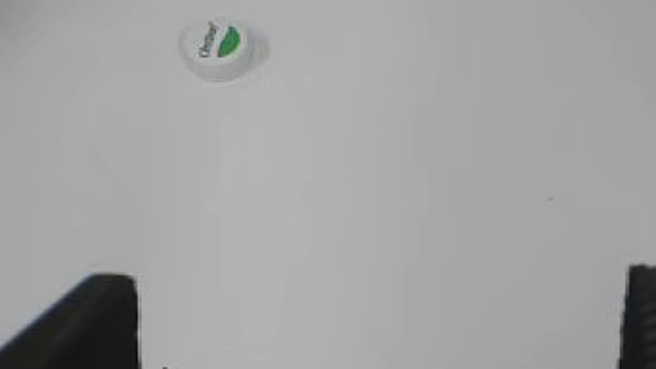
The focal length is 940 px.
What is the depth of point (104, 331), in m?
0.10
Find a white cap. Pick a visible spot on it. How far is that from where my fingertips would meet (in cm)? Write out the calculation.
Where the fingertips would meet: at (387, 341), depth ~ 12.1 cm
White cap: at (215, 46), depth ~ 44.1 cm
Forward = object depth - fingertip depth = 44.1 - 12.1 = 32.0 cm
Right of the fingertips ~ -8.4 cm
Down from the fingertips ~ -7.2 cm
Straight-line distance = sqrt(forward**2 + right**2 + down**2) = sqrt(32.0**2 + (-8.4)**2 + (-7.2)**2) = 33.9 cm
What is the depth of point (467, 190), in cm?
41.1
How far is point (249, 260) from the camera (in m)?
0.39
